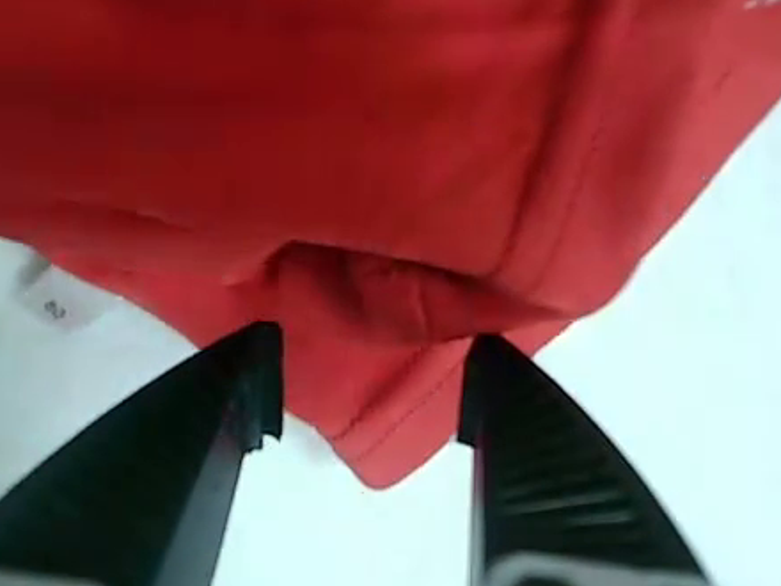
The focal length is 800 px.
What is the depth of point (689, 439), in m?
0.179
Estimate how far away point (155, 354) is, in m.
0.172
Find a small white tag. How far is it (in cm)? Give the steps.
Position in the image: (68, 302)
Edge pixels: (31, 285), (96, 317)
Span in the image = √((96 − 31)² + (317 − 285)²) = 72 px
Actual span ≈ 1.5 cm
Distance = focal length × actual span ÷ span in the image = 800 × 1.5 ÷ 72 = 16.7 cm
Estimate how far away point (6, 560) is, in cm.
8.0
